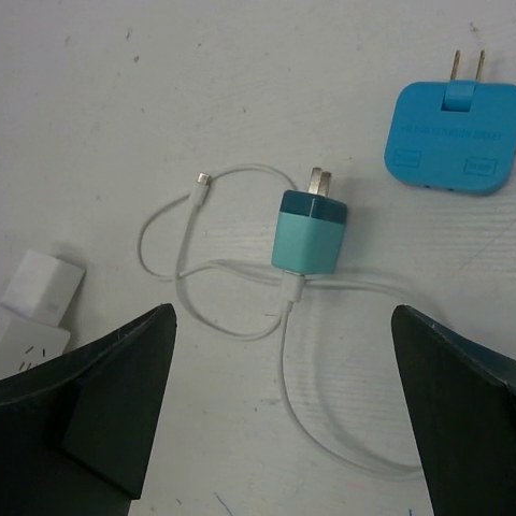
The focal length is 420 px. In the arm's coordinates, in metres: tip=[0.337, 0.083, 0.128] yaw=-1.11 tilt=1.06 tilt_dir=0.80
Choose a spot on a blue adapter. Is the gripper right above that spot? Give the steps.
Blue adapter: pixel (454, 137)
Spot straight below the gripper: (384, 311)
Gap right in the picture ≈ 0.046 m
Gap up in the picture ≈ 0.090 m
Picture right, in the arm's axes = (cos(yaw), sin(yaw)) = (cos(-1.11), sin(-1.11)) = (0.445, -0.896)
Picture up, in the arm's axes = (-sin(yaw), cos(yaw)) = (0.896, 0.445)
Move = gap right · picture right + gap up · picture up = 0.046 · (0.445, -0.896) + 0.090 · (0.896, 0.445) = (0.101, -0.001) m
Target = tip + move = (0.337, 0.083) + (0.101, -0.001) = (0.438, 0.082) m
Distance to move = √(0.101² + (-0.001)²) = 0.101 m
Lined up (within 0.02 m)? 0.101 ≥ 0.02, so no
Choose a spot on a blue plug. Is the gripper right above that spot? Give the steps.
Blue plug: pixel (311, 226)
Spot straight below the gripper: (384, 311)
Gap right in the picture ≈ -0.025 m
Gap up in the picture ≈ 0.046 m
Picture right, in the arm's axes = (cos(yaw), sin(yaw)) = (cos(-1.11), sin(-1.11)) = (0.445, -0.896)
Picture up, in the arm's axes = (-sin(yaw), cos(yaw)) = (0.896, 0.445)
Move = gap right · picture right + gap up · picture up = -0.025 · (0.445, -0.896) + 0.046 · (0.896, 0.445) = (0.030, 0.043) m
Target = tip + move = (0.337, 0.083) + (0.030, 0.043) = (0.367, 0.126) m
Distance to move = √(0.030² + 0.043²) = 0.052 m
Lined up (within 0.02 m)? 0.052 ≥ 0.02, so no
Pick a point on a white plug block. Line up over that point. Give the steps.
White plug block: pixel (40, 290)
Spot straight below the gripper: (384, 311)
Gap right in the picture ≈ -0.296 m
Gap up in the picture ≈ 0.015 m
Picture right, in the arm's axes = (cos(yaw), sin(yaw)) = (cos(-1.11), sin(-1.11)) = (0.445, -0.896)
Picture up, in the arm's axes = (-sin(yaw), cos(yaw)) = (0.896, 0.445)
Move = gap right · picture right + gap up · picture up = -0.296 · (0.445, -0.896) + 0.015 · (0.896, 0.445) = (-0.118, 0.272) m
Target = tip + move = (0.337, 0.083) + (-0.118, 0.272) = (0.219, 0.355) m
Distance to move = √((-0.118)² + 0.272²) = 0.296 m
Lined up already (within 0.02 m)? 0.296 ≥ 0.02, so no
